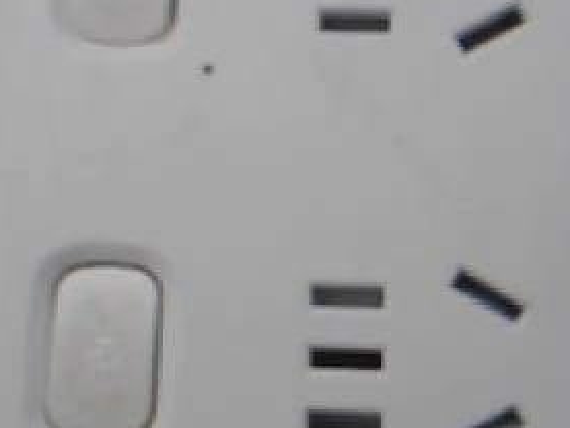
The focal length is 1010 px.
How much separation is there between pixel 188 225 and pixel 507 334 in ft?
0.108

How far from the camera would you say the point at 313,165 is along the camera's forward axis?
10.1cm

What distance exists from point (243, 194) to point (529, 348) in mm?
32

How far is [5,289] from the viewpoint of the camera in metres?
0.100

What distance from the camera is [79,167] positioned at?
102mm

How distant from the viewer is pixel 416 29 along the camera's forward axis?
0.339 feet

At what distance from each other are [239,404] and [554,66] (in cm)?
4.6

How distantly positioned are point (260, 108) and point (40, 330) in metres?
0.031

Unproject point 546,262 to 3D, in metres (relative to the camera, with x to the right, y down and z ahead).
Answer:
(0.025, 0.005, 0.099)

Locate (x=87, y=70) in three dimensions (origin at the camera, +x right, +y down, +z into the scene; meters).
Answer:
(-0.020, -0.015, 0.104)

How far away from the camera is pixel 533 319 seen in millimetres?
98

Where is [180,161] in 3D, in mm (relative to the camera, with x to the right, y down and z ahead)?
(-11, -5, 101)

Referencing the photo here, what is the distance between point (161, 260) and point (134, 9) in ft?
0.087

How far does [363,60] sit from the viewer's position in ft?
0.337

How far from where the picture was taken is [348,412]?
96 millimetres

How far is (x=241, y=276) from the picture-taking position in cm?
9.9

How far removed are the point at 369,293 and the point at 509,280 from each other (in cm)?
1.4

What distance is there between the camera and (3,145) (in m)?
0.103
